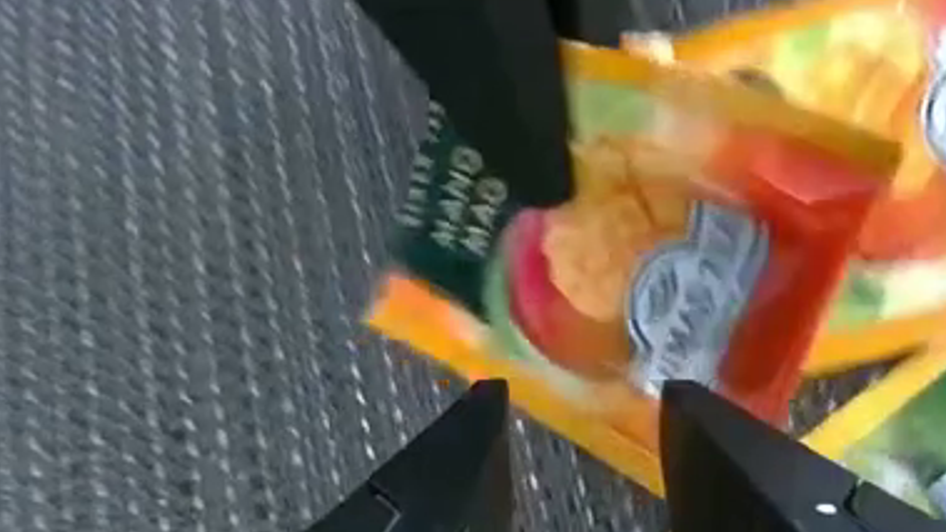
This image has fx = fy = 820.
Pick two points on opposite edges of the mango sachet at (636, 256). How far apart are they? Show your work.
Real size ≈ 6.8 cm
Opposite edges: (419, 164), (814, 332)
Apparent size = √((814 - 419)² + (332 - 164)²) = 429 px
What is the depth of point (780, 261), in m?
0.109
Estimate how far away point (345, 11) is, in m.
0.174
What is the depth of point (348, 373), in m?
0.152
